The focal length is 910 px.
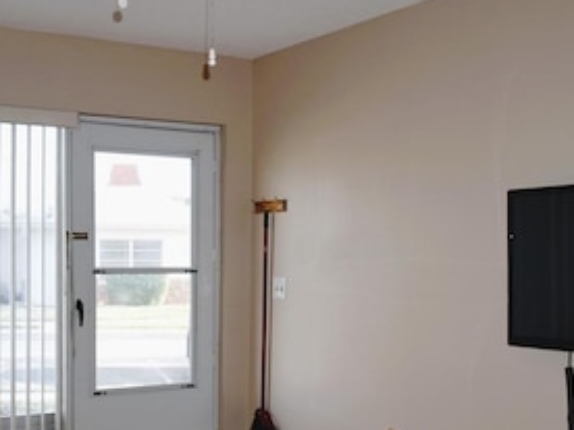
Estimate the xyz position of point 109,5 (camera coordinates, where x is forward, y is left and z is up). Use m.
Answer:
(4.34, 0.84, 0.99)

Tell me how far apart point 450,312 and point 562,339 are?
0.67 metres

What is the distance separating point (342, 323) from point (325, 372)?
1.02 ft

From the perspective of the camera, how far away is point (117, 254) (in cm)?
507

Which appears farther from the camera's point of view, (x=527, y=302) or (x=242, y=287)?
(x=242, y=287)

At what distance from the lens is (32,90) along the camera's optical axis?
475cm

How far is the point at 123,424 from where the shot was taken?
5.03 meters

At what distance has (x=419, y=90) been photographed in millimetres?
4402

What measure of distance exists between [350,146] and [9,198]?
5.86 feet

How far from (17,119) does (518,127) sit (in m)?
2.47

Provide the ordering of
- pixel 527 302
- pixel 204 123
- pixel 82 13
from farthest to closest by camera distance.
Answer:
pixel 204 123 > pixel 82 13 > pixel 527 302

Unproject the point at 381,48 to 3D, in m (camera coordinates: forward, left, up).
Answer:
(4.62, -0.45, 0.81)

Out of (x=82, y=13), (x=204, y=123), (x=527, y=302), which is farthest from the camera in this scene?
(x=204, y=123)

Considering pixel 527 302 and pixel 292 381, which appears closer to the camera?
pixel 527 302

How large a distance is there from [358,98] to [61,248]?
175 centimetres

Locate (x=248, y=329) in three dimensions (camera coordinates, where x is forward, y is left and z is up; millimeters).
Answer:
(5476, 234, -694)

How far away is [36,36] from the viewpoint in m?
4.79

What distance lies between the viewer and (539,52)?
3.86 meters

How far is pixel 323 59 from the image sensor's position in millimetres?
4998

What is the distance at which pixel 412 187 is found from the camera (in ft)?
14.4

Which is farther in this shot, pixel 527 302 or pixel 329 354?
pixel 329 354

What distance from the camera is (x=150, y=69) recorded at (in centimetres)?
517

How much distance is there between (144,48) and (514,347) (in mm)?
2634
